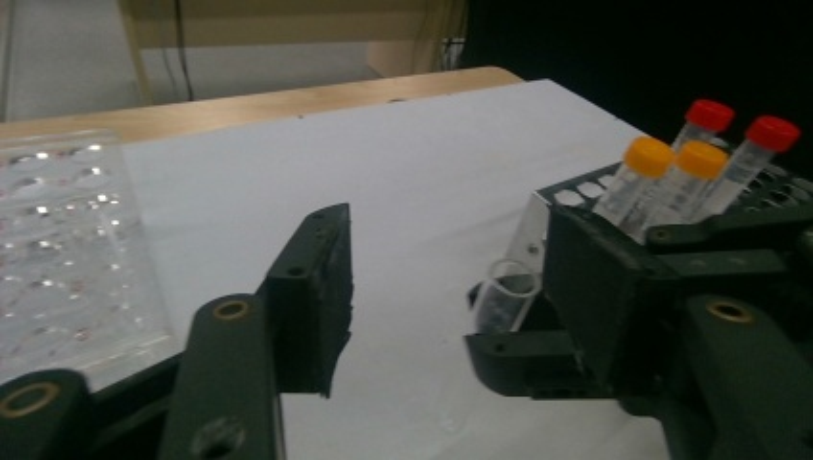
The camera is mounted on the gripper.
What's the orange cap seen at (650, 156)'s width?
about 0.019 m
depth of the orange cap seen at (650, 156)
about 0.198 m
